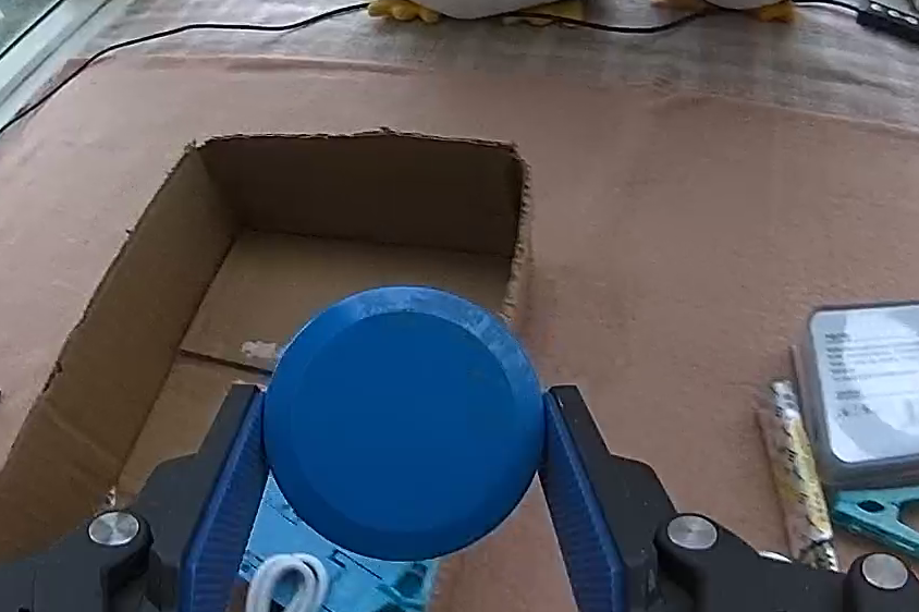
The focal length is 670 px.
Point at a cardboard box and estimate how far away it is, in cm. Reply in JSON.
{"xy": [255, 231], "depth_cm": 35.2}
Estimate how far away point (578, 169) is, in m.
0.340
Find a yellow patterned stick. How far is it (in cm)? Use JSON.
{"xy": [781, 423], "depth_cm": 21.0}
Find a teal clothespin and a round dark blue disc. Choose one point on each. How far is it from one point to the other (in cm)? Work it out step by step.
Teal clothespin: at (860, 511), depth ≈ 18.5 cm
Round dark blue disc: at (406, 403), depth ≈ 10.6 cm
Gap in the image plane ≈ 18.1 cm
Depth gap = 18.5 − 10.6 = 7.9 cm
Straight-line distance = √(gap in the image plane² + depth gap²) = √(18.1² + 7.9²) = 19.7 cm
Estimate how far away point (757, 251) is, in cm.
28.2
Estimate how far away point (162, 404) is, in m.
0.294
